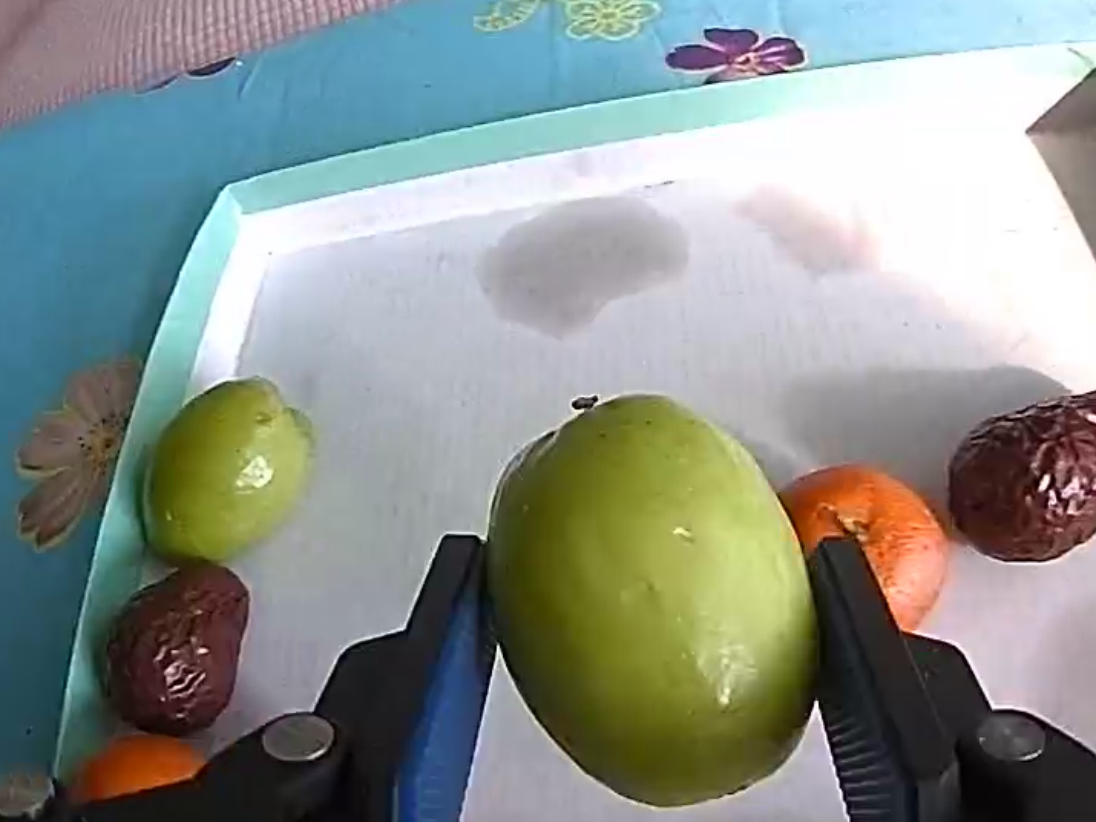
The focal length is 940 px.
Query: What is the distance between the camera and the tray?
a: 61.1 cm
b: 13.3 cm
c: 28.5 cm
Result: c
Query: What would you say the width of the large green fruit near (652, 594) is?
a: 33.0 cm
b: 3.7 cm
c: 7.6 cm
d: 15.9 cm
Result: b
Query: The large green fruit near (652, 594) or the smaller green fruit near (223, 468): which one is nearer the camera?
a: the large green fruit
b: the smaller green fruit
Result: a
